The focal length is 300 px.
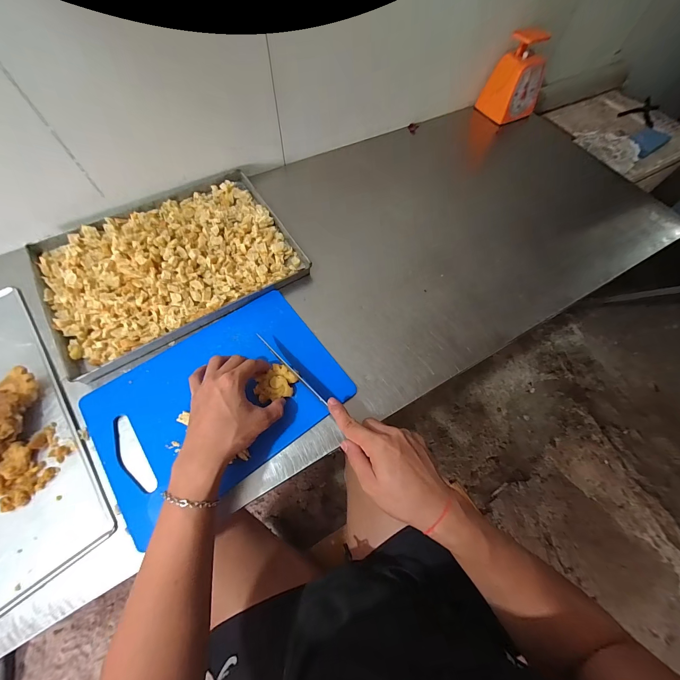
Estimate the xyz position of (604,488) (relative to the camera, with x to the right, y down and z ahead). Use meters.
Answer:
(1.043, 0.585, 1.163)

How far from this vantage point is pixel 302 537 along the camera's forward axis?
1014mm

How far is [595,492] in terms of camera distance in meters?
1.161

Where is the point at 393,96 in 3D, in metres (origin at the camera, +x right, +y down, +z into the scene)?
(0.124, -0.564, 0.685)

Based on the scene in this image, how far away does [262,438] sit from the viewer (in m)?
0.418

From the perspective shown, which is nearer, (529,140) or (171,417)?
(171,417)

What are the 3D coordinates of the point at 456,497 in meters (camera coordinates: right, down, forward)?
(0.132, 0.177, 0.332)

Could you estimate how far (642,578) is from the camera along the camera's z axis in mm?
1044

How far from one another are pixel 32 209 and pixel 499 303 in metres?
0.843

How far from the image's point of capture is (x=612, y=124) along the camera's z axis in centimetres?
90.1

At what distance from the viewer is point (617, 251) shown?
604mm

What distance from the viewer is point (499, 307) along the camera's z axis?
1.797 ft

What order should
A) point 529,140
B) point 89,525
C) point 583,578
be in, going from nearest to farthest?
point 89,525 < point 529,140 < point 583,578

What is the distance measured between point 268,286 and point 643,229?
30.64 inches

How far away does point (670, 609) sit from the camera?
1007 mm

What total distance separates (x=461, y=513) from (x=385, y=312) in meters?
0.318

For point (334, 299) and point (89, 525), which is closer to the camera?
point (89, 525)

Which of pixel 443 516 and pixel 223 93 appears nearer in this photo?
pixel 443 516

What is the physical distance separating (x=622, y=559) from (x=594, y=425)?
479 millimetres

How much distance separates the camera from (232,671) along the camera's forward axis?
44.0 centimetres

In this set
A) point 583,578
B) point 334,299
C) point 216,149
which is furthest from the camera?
point 583,578

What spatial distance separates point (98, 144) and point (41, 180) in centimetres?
11.1

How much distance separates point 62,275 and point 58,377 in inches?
7.15
